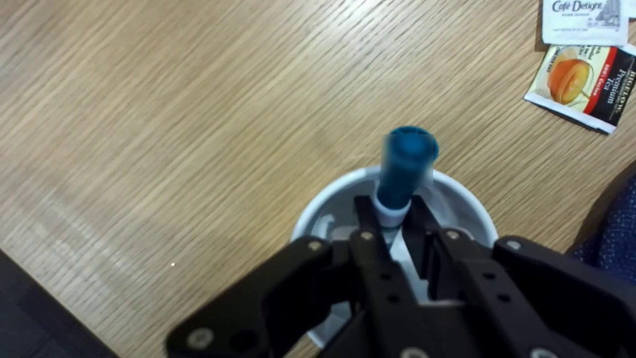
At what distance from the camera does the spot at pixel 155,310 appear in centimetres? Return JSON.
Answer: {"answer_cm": 24.8}
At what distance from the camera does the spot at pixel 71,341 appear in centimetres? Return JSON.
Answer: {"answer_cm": 100.7}
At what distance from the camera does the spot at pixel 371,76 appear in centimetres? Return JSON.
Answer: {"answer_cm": 23.5}
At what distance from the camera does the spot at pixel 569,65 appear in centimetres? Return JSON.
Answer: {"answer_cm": 23.5}
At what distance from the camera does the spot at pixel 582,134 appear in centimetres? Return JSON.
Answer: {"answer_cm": 24.3}
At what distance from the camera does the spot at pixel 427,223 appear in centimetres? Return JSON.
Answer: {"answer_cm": 14.0}
